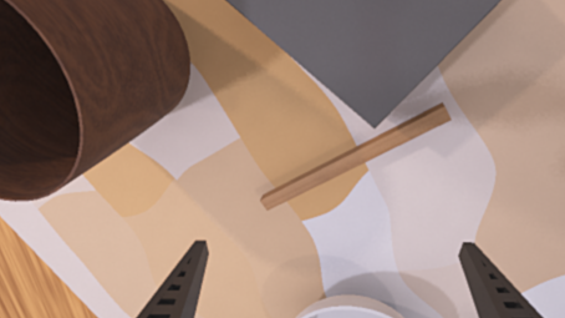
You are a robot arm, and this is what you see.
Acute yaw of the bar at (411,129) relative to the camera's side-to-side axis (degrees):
34
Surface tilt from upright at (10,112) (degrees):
1
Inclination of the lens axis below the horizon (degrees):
63
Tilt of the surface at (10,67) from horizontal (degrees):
89
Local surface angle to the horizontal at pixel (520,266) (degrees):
0
